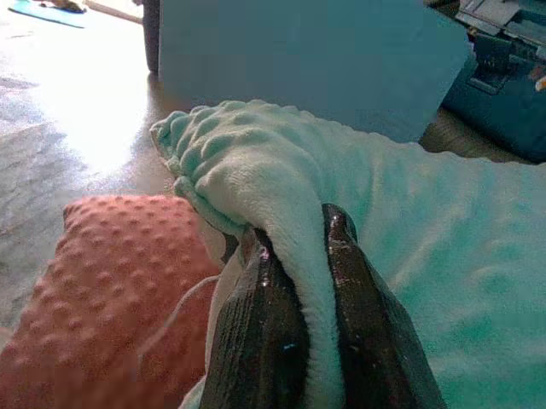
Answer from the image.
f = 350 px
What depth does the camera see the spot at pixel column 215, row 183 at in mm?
104 millimetres.
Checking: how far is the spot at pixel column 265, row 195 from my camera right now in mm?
80 millimetres.
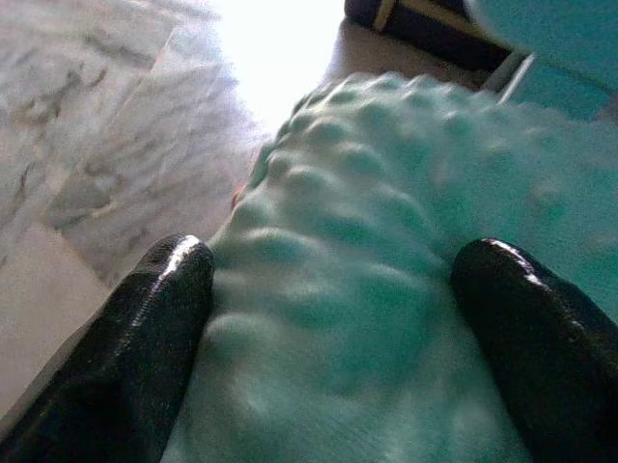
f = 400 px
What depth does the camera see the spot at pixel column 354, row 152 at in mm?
112 millimetres.
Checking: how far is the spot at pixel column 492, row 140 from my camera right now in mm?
120 millimetres.
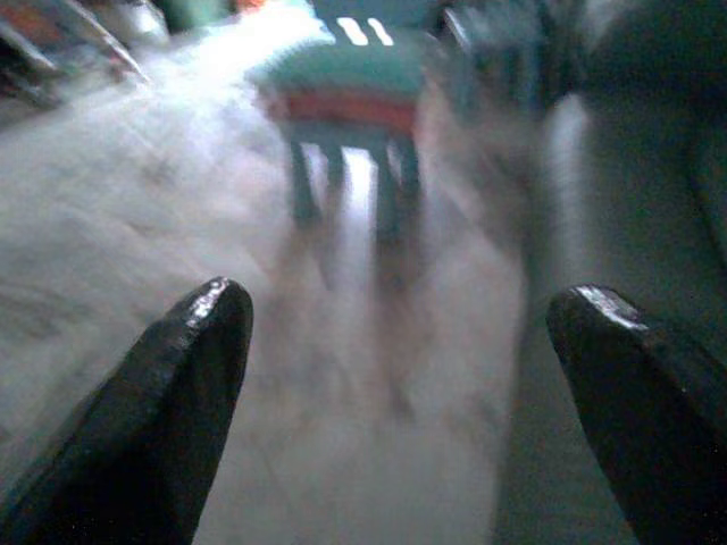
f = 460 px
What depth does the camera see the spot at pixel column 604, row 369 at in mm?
81 millimetres.
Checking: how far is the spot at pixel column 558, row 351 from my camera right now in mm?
101 millimetres.
